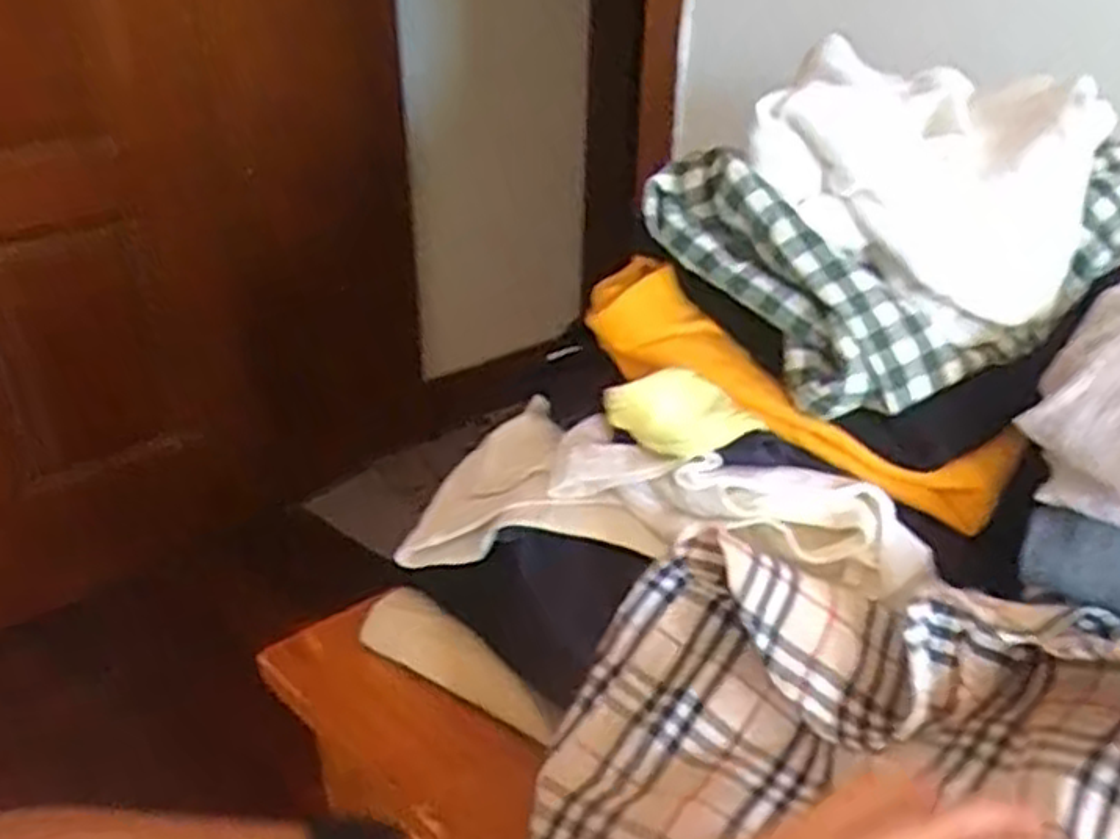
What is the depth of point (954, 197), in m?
0.419
